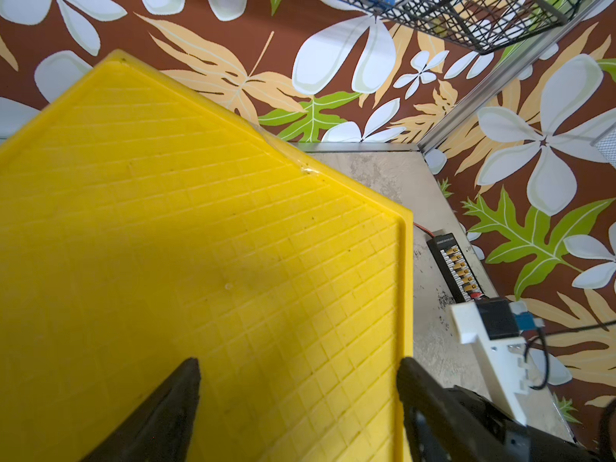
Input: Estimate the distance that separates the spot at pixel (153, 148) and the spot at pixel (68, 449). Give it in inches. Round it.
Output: 4
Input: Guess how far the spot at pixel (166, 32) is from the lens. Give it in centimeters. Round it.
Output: 27
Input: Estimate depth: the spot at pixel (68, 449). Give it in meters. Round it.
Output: 0.08
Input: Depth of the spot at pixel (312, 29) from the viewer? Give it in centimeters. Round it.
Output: 33
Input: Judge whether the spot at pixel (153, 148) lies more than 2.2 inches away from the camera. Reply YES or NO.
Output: YES
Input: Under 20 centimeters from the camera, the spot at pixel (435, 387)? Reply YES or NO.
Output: YES
